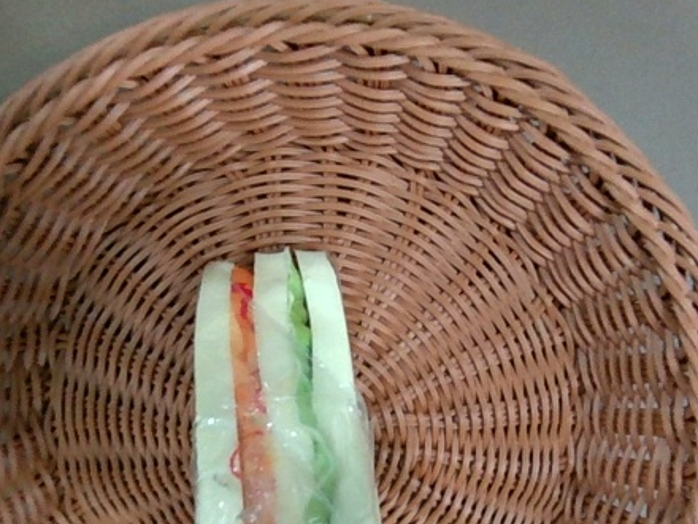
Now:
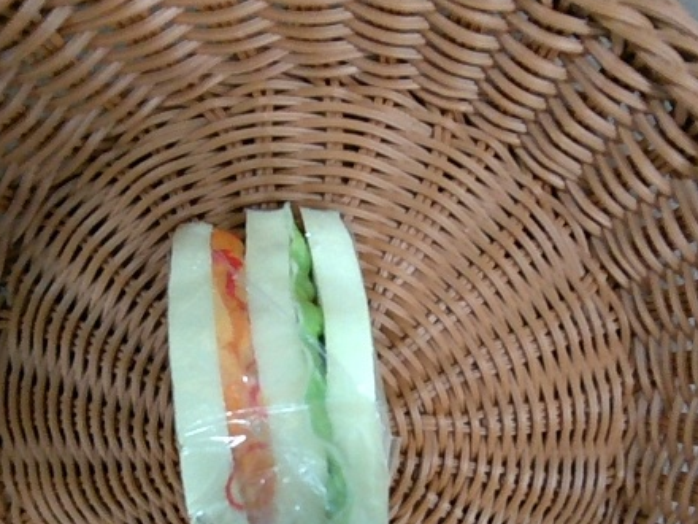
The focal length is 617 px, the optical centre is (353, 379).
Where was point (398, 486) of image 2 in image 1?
[387, 474]
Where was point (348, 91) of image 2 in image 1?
[340, 155]
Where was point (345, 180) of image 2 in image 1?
[339, 226]
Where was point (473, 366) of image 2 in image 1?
[445, 372]
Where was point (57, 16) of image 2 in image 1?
[118, 109]
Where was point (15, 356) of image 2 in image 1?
[70, 371]
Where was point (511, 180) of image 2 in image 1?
[472, 223]
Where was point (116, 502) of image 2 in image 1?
[153, 492]
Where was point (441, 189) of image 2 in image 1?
[416, 232]
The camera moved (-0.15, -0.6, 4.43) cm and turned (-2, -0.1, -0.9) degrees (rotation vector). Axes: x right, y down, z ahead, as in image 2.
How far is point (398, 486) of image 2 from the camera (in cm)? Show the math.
Same point in image 1: (387, 474)
Lens distortion: small
Corrected for the turn = (387, 474) rotated by (2, 0.1, 0.9) degrees = (387, 453)
Parallax in y = 453 − 486 = -33 px
Pixels from centre = 453 − 379 = 74 px
Depth = (focal length × move down − pixels from centre × move ahead) / parallax = (617 × (-0.6) − 74 × 4.43) / (-33) = (-370.2 − 327.82) / (-33) = -698.02 / (-33) = 21.2 cm
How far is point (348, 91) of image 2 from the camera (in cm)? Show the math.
Same point in image 1: (340, 155)
Lens distortion: small
Corrected for the turn = (340, 155) rotated by (2, 0.1, 0.9) degrees = (345, 130)
Parallax in y = 130 − 91 = 39 px
Pixels from centre = 130 − 379 = -249 px
Depth = (focal length × move down − pixels from centre × move ahead) / parallax = (617 × (-0.6) − (-249) × 4.43) / 39 = (-370.2 − (-1103.07)) / 39 = 732.87 / 39 = 18.8 cm
